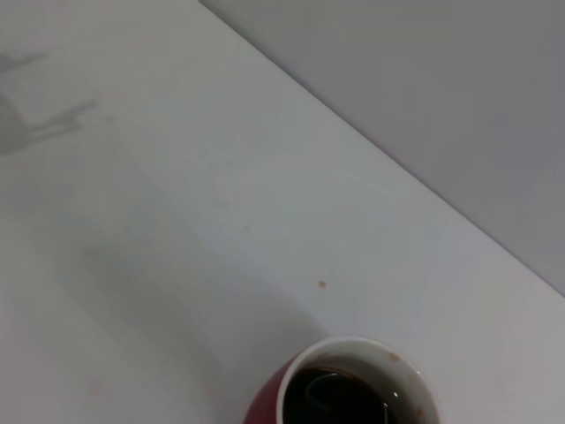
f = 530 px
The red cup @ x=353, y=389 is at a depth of 30.2 centimeters.
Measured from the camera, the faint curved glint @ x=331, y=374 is 30.0 centimeters away.
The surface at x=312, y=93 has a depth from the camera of 50.2 centimeters.
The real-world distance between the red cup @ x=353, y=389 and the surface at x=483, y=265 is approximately 18.4 centimeters.
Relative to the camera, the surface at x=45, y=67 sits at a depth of 44.5 centimeters.
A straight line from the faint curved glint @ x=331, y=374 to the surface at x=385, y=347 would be 4.9 centimeters long.
